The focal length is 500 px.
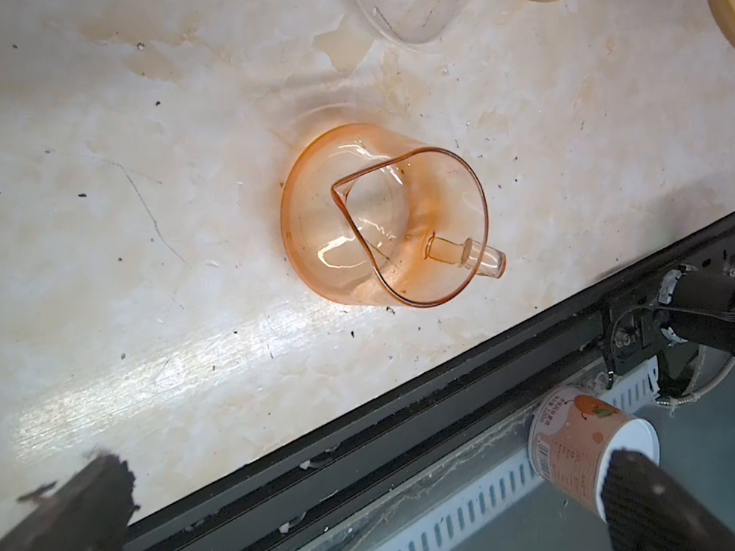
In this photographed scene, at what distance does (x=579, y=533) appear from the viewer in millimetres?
487

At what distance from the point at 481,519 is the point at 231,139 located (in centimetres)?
33.0

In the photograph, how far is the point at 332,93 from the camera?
0.987 ft

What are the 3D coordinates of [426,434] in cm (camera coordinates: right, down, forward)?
(4.3, 10.4, 38.2)

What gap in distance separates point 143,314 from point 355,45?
0.193 m

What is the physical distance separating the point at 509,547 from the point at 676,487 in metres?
0.400

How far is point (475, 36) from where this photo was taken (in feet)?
1.135

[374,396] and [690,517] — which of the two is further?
[374,396]

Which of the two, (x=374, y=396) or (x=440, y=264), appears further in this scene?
(x=374, y=396)

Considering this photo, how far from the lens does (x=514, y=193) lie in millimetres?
390

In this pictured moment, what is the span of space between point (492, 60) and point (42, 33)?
0.931 feet

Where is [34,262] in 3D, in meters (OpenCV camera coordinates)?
(-0.160, -0.007, 0.242)

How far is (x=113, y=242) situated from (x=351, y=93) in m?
0.159

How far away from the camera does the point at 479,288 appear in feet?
1.268

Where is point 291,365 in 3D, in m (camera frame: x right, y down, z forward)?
(-0.047, 0.050, 0.320)

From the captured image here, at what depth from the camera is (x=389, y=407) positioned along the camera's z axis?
36.1 cm

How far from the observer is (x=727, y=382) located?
589 mm

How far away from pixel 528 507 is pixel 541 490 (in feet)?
0.058

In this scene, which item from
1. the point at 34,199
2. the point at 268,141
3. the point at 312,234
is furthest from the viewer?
the point at 312,234

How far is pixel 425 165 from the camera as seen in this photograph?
340 millimetres

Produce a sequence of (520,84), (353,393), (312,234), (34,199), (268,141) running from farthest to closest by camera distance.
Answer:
(520,84) → (353,393) → (312,234) → (268,141) → (34,199)

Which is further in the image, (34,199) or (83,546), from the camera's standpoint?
(34,199)

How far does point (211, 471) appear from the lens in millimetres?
306
